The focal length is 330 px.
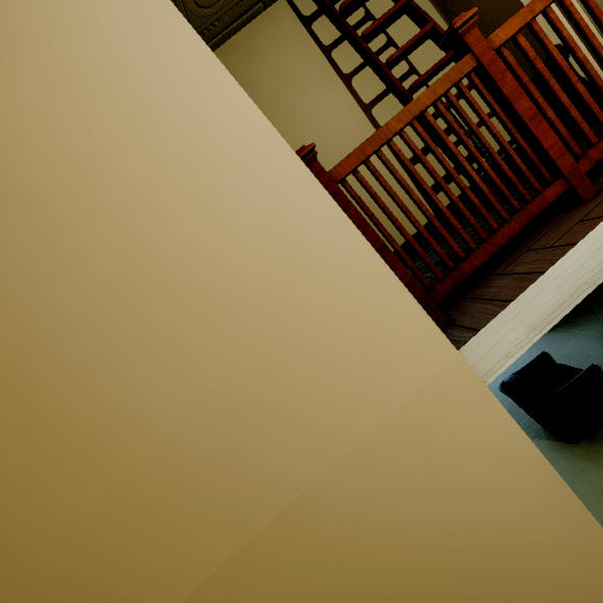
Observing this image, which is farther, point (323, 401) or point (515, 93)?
point (515, 93)

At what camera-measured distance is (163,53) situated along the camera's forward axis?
1.20 m

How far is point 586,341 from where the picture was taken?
4941mm

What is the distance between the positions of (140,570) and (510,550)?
1.50m

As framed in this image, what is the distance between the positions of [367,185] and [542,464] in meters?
1.44

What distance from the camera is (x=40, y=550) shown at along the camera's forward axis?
1.27m

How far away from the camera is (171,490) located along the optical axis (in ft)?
4.23

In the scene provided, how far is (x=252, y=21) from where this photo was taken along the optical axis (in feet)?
10.4

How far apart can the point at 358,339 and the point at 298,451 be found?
1.64ft

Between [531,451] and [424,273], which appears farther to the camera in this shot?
[424,273]

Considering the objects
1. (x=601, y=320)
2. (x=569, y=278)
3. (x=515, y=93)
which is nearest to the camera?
(x=569, y=278)

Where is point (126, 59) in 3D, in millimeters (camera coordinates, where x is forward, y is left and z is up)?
(1197, 632, 877)

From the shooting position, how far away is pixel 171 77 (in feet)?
3.97

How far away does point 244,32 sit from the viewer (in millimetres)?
3182

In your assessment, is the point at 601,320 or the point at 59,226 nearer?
the point at 59,226

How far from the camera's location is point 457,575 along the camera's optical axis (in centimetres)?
138

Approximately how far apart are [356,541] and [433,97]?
6.52 feet

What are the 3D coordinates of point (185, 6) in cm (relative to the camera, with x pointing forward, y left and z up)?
(256, 90, 230)

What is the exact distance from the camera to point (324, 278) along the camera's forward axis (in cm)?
128

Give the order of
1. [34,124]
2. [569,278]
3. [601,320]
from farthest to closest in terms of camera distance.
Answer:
[601,320], [569,278], [34,124]

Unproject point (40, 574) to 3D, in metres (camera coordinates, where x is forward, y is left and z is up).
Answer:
(1.27, 0.97, -1.01)

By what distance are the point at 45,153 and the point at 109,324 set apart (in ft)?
2.14

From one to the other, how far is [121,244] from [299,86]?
2.86 metres
